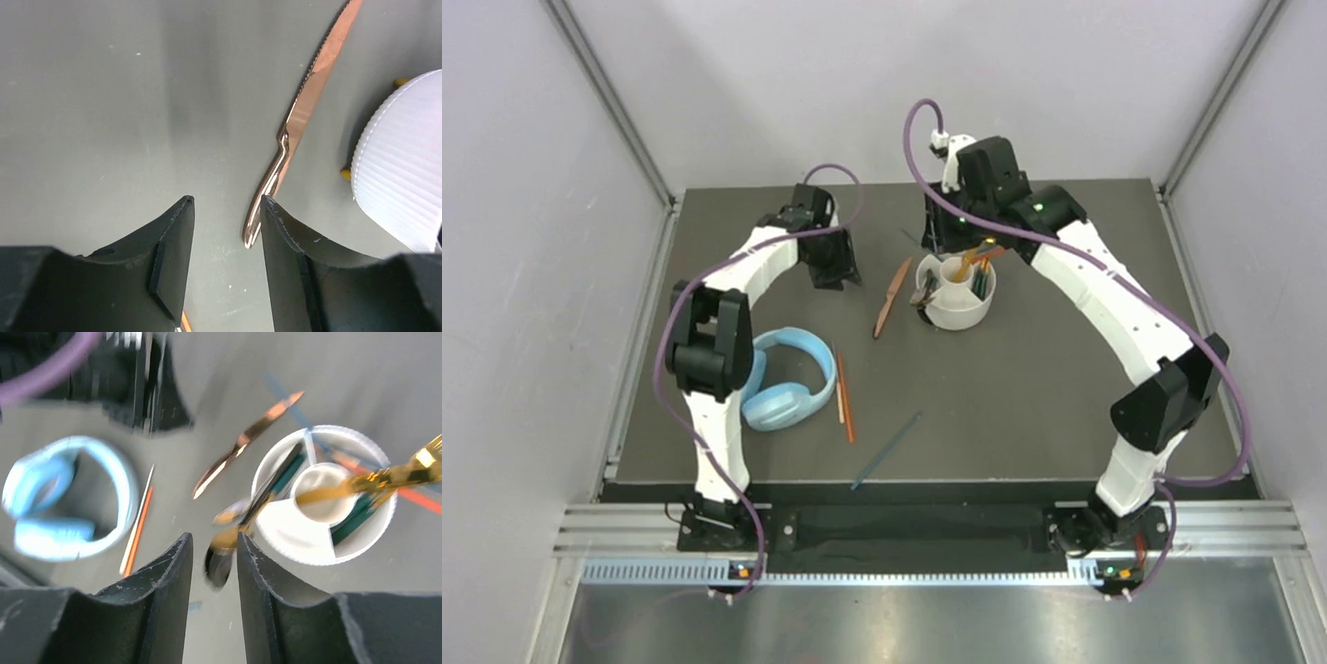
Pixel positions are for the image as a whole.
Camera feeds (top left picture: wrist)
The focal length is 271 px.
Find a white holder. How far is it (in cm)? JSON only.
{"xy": [407, 173], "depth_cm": 18.8}
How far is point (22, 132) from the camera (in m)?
0.15
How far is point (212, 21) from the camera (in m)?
0.16
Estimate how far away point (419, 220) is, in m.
0.18
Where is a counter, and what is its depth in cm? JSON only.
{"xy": [103, 104], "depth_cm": 15.8}
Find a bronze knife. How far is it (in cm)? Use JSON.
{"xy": [304, 117], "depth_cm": 21.0}
